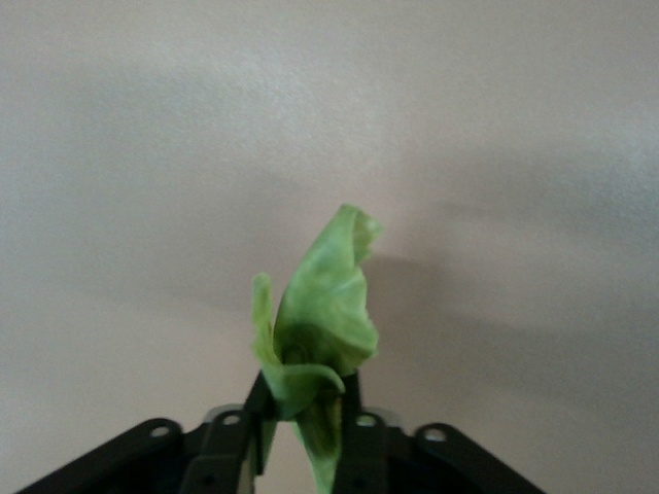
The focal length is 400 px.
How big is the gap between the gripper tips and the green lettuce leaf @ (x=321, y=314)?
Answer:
Measured at the fingertips, my distance to the green lettuce leaf @ (x=321, y=314) is 4.5 cm.
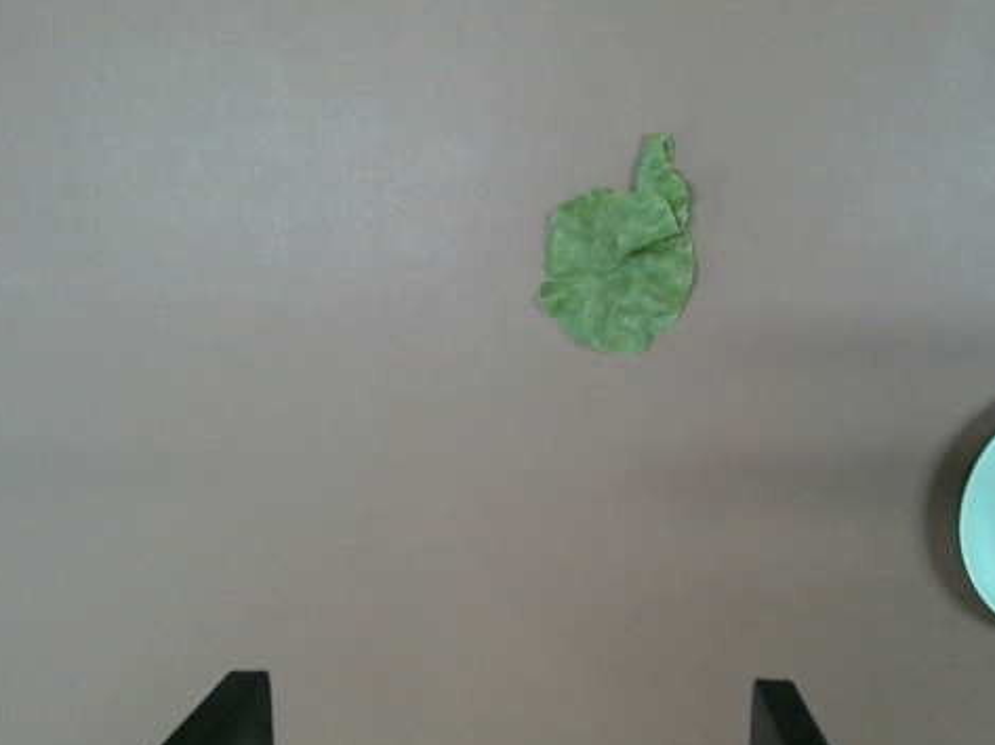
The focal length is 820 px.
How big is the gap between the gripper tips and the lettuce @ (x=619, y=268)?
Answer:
Measured at the fingertips, my distance to the lettuce @ (x=619, y=268) is 43.7 cm.
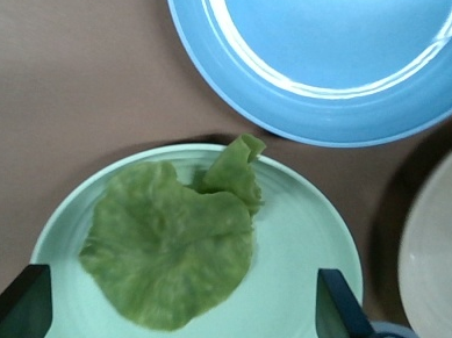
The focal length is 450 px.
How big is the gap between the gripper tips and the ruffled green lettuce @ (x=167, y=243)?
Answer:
Measured at the fingertips, my distance to the ruffled green lettuce @ (x=167, y=243) is 11.1 cm.
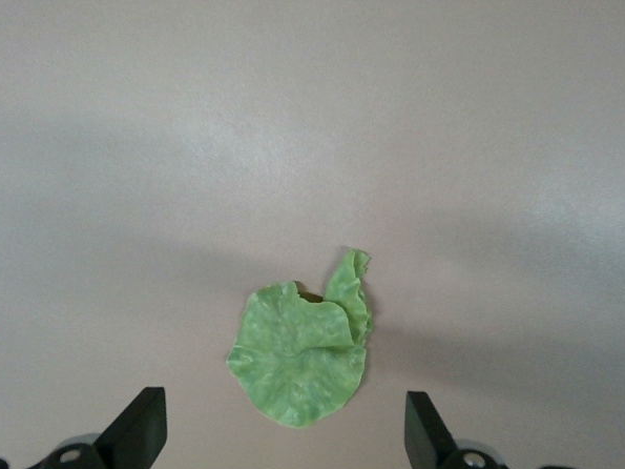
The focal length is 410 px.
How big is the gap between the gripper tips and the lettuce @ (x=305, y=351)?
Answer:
Measured at the fingertips, my distance to the lettuce @ (x=305, y=351) is 14.8 cm.
